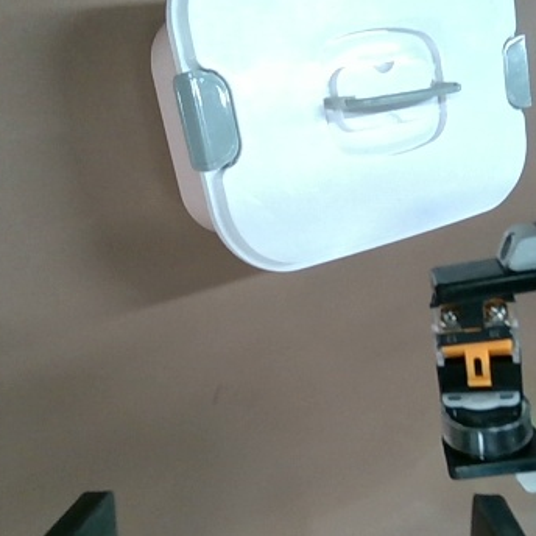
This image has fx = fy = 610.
Q1. do i go right to grab the switch located at (480,368)? Yes or no? If it isn't there, say "none".
A1. yes

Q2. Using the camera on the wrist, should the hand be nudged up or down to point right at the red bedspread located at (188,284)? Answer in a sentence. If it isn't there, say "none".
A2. none

